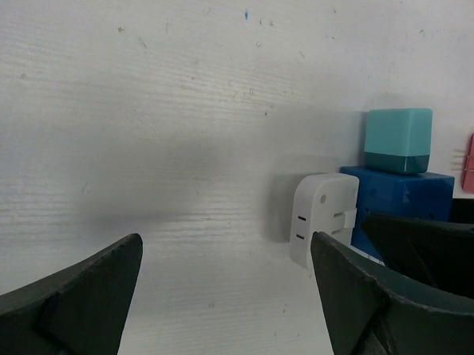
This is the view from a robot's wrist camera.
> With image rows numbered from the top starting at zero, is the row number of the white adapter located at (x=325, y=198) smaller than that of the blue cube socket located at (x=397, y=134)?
no
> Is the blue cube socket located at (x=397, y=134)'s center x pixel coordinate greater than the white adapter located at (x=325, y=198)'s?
yes
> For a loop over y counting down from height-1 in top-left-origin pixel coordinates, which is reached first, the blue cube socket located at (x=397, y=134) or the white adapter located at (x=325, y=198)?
the white adapter
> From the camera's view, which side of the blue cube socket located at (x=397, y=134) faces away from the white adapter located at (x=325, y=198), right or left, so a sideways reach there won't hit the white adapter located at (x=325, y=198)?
right
